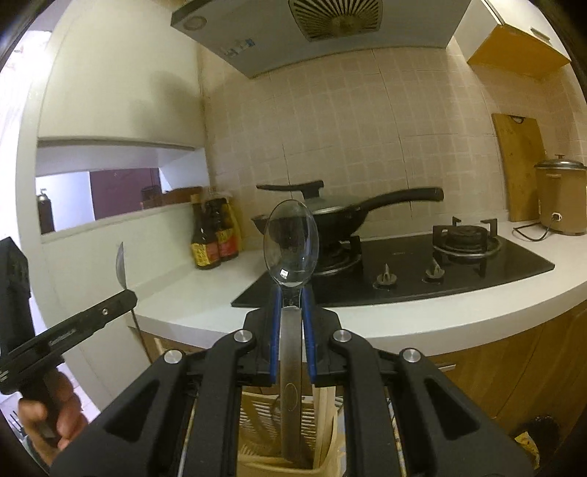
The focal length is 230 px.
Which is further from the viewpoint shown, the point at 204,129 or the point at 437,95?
the point at 204,129

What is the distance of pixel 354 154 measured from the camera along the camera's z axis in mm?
778

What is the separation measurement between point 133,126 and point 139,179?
0.717 m

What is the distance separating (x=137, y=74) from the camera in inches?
19.94

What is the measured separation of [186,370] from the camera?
64 millimetres

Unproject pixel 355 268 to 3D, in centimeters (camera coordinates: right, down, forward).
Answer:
(15.2, 7.2, 52.4)

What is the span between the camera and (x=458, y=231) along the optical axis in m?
0.487

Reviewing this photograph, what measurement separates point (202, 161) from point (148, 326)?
75.7cm

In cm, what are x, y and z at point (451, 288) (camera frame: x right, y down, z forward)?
(28.2, 8.8, 32.0)

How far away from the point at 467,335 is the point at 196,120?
45.83 inches

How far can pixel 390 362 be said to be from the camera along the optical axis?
2.70 inches

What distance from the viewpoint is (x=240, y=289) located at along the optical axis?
0.543 meters

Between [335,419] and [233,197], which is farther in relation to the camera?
[233,197]

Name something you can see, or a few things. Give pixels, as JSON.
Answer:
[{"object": "handle", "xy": [291, 396]}]

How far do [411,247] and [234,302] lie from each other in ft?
1.610

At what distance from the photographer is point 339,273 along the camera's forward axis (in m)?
0.521

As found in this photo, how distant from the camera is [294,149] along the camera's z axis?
841mm

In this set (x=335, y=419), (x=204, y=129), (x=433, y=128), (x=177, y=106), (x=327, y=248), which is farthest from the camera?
(x=204, y=129)
